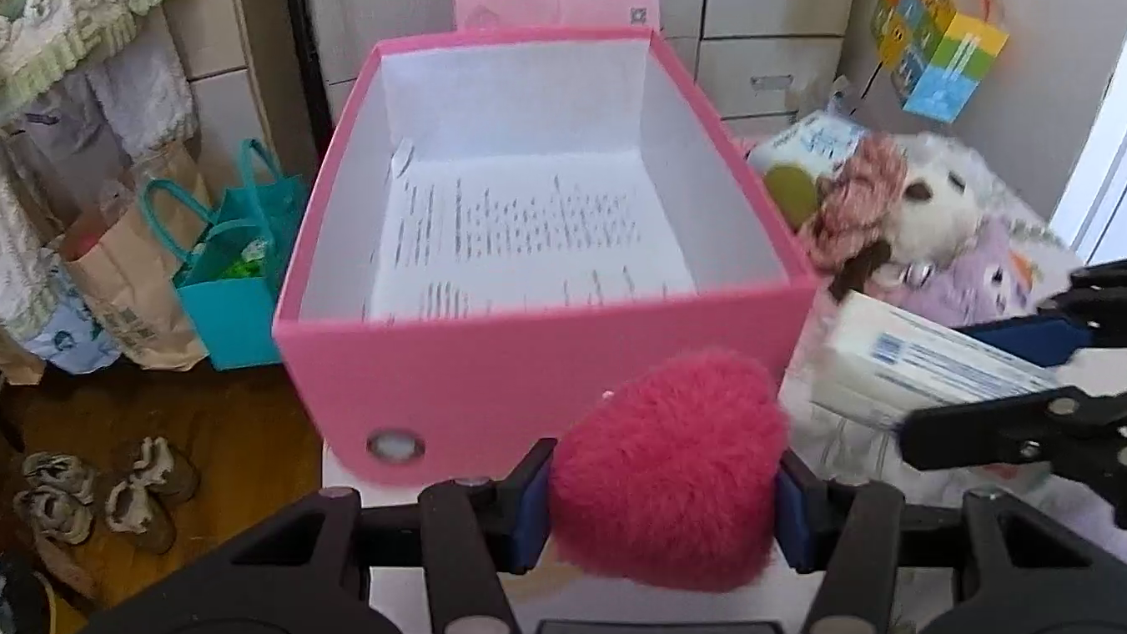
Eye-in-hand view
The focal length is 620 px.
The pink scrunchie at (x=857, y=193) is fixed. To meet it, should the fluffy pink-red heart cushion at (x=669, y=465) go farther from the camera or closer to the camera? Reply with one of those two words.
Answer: Farther
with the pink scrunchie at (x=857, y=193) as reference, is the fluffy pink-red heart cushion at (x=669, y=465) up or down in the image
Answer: Down
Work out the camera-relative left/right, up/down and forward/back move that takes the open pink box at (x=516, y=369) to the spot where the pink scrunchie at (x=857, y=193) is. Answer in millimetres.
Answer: Right: 181 millimeters; up: 95 millimeters; forward: 157 millimeters
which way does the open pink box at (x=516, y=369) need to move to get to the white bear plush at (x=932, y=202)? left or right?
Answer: Right
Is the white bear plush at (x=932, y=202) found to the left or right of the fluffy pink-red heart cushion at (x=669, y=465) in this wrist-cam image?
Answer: Right
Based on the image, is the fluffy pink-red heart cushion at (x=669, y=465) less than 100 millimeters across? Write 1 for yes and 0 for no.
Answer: 1
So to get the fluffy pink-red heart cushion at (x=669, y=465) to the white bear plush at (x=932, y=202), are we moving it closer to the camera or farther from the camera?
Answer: Farther
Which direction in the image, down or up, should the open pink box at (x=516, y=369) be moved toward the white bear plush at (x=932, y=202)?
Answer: Up
